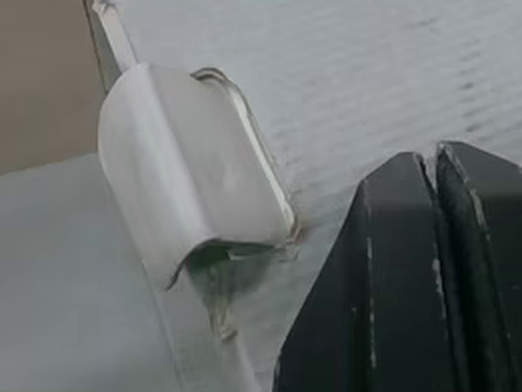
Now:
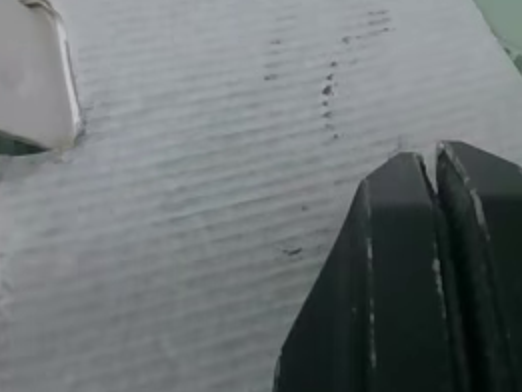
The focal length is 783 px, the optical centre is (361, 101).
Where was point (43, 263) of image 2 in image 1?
hidden
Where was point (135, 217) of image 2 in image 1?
hidden
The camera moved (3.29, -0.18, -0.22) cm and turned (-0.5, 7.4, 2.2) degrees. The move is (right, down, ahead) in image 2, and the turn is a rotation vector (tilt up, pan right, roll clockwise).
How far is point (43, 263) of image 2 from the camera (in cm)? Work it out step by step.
Match in image 1: hidden, so can't triangulate
Depth by eye ≈ 9.7 cm
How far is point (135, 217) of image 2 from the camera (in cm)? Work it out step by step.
Match in image 1: hidden, so can't triangulate
Depth by eye ≈ 10.1 cm
